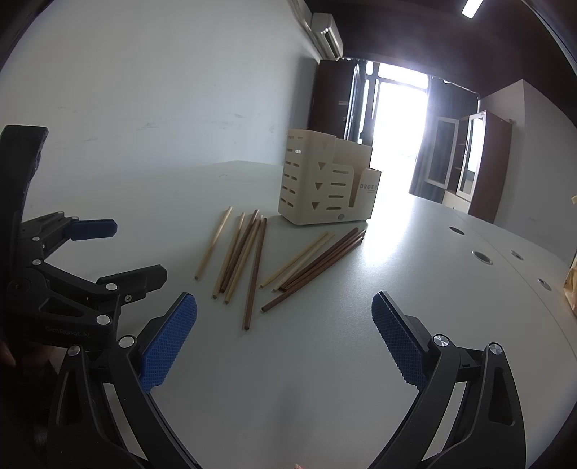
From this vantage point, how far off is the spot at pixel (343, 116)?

83.1 in or so.

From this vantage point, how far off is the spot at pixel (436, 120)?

92.7 in or so.

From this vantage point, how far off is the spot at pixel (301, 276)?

9.7 in or so.

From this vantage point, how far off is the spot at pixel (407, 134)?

108.5 in or so.

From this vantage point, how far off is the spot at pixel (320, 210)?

15.4 in or so.

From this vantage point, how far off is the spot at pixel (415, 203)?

30.9 in or so.

